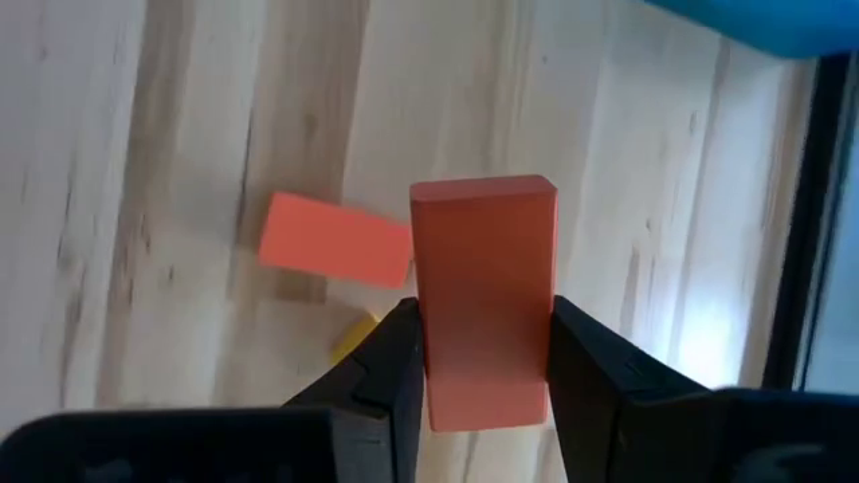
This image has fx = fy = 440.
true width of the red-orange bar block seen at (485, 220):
1.1 inches.
